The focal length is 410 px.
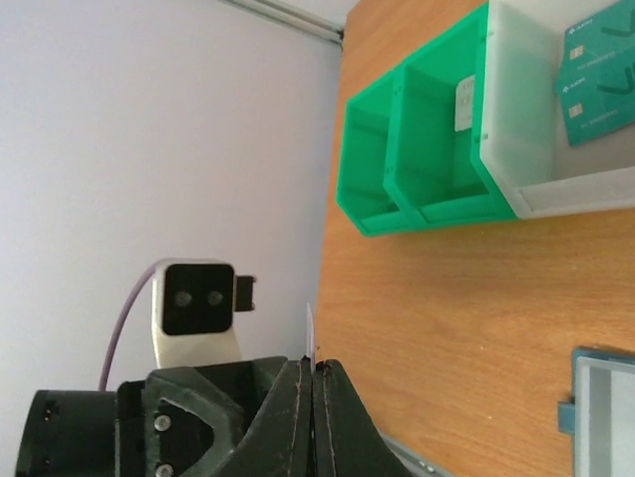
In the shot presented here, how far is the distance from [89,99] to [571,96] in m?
0.659

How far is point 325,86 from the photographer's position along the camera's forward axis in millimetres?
839

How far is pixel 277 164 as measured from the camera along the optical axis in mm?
782

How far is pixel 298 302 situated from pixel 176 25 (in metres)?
0.542

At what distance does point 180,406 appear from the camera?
174 mm

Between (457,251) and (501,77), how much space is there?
0.181m

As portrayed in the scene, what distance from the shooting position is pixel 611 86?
1.003 feet

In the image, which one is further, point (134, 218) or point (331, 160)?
point (331, 160)

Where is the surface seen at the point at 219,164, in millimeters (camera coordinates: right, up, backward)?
(-175, 132, -734)

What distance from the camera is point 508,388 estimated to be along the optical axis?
358 millimetres

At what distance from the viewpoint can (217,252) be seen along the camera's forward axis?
2.375 feet

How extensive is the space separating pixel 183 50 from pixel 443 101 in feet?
1.610

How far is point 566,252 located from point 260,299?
52.9 centimetres

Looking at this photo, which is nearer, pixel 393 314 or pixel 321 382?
pixel 321 382

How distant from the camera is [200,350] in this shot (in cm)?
23.2

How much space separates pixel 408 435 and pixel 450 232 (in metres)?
0.229

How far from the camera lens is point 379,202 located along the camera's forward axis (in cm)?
54.9

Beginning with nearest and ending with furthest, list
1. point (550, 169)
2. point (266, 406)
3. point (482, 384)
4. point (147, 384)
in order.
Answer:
point (266, 406), point (147, 384), point (550, 169), point (482, 384)

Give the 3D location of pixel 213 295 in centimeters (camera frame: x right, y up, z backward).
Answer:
(-6.0, -3.3, -23.7)

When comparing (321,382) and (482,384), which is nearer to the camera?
(321,382)

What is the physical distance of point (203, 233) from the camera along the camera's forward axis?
2.343ft

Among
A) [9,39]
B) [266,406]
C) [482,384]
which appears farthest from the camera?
[9,39]

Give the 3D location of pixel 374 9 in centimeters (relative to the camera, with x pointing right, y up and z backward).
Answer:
(9.6, 38.5, -69.1)
